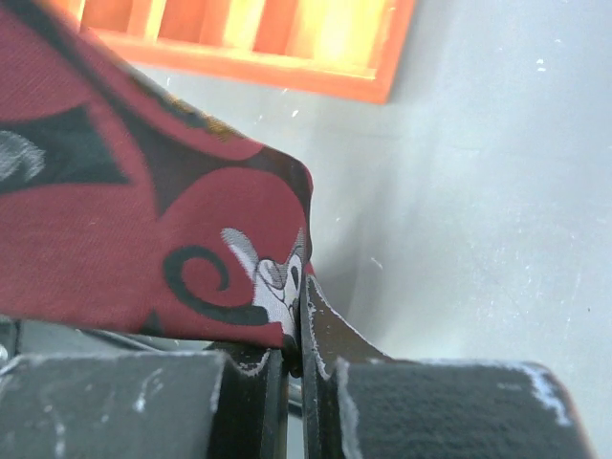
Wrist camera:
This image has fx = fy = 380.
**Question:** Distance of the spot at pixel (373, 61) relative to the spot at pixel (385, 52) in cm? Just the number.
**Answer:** 4

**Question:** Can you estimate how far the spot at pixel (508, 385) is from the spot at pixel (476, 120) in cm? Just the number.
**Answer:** 25

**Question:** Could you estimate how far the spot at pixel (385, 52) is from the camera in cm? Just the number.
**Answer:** 23

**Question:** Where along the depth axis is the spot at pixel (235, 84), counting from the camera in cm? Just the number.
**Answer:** 31

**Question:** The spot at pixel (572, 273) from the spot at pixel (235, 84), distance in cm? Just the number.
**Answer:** 28

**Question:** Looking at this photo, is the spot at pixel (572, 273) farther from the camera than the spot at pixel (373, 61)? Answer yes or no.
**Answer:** No.

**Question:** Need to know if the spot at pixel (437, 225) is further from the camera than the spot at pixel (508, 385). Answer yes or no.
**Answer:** Yes.

